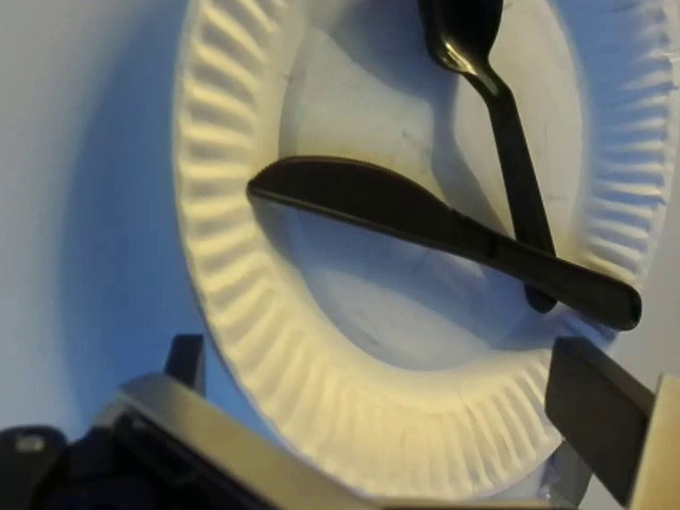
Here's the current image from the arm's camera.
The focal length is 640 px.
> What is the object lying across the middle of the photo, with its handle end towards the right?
It is a black plastic knife.
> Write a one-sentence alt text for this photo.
A black plastic knife and spoon lie crossed on a white plate, with parts of a gripper at the bottom of the view.
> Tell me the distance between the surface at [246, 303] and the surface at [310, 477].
approx 6.8 cm
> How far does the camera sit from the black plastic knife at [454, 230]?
About 19.7 cm from the camera.
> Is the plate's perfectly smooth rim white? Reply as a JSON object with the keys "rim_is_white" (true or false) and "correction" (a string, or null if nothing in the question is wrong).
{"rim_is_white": true, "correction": "The plate's rim is not smooth; it has ridges all along it."}
